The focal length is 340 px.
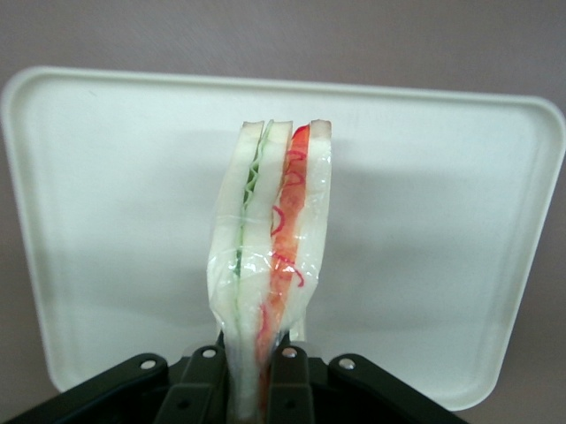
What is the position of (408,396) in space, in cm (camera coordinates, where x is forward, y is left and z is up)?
(9.4, -3.4, -5.0)

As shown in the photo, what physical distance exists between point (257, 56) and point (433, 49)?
11.8 cm

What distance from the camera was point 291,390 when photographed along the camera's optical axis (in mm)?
91

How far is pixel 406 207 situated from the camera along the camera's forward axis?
10.23 inches

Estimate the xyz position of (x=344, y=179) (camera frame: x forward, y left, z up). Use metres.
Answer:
(0.252, -0.043, 0.027)

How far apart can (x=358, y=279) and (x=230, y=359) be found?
174 millimetres

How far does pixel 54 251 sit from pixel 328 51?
0.812 ft

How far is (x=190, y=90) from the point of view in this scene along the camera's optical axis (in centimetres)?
23.0

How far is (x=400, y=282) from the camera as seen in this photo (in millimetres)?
279

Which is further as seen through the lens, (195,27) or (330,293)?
(330,293)

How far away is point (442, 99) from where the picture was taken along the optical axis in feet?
0.78

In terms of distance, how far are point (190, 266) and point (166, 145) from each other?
9.3cm

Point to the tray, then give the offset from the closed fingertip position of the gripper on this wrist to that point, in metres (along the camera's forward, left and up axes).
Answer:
[106,221], offset (0.090, 0.121, 0.049)

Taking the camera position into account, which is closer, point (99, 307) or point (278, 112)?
point (278, 112)

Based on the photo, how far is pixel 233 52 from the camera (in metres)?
0.23

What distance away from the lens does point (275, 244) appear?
0.431 ft

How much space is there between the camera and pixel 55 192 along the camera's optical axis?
24.6 cm

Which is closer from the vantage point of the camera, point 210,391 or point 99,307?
point 210,391

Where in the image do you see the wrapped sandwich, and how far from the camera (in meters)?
(269, 256), 0.129 meters
